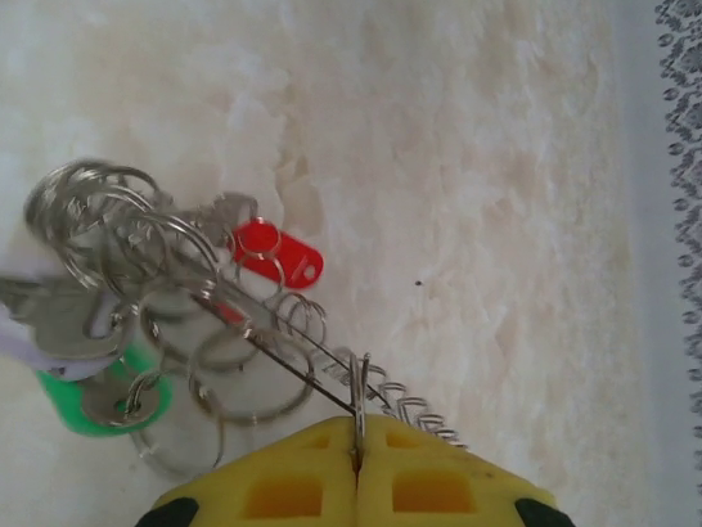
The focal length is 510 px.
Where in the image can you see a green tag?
(73, 410)

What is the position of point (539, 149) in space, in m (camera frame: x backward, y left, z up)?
(-0.414, -0.156, 0.094)

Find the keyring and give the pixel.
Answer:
[280,355]

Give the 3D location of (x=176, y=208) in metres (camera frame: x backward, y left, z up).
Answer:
(-0.207, 0.071, 0.022)

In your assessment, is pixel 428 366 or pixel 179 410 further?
pixel 428 366

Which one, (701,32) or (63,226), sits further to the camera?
(701,32)

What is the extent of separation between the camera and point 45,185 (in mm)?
175

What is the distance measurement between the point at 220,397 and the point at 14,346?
8.0 cm

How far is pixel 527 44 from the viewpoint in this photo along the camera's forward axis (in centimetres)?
41.3

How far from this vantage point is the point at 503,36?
0.39m

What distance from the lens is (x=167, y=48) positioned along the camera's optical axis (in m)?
0.21

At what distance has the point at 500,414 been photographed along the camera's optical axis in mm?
353

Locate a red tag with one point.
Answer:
[279,256]

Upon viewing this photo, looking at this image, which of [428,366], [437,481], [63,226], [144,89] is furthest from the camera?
[428,366]

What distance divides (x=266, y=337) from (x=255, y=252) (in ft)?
0.13

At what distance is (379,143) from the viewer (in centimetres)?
28.9

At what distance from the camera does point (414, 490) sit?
72 millimetres

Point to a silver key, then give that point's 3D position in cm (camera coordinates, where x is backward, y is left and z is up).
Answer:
(34,300), at (-16.9, 10.6, -1.2)

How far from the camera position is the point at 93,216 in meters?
0.18

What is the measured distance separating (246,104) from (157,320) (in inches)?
4.12

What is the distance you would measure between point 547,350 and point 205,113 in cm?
31.5
